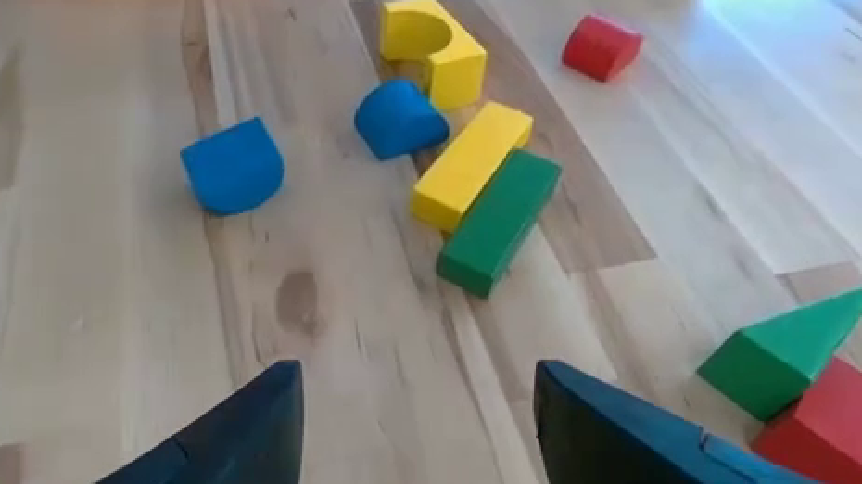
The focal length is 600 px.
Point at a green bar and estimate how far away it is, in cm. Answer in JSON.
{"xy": [501, 219], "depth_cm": 24.8}
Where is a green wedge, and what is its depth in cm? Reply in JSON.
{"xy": [785, 353], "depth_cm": 19.3}
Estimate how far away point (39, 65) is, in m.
0.326
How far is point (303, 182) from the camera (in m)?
0.276
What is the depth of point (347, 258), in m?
0.250
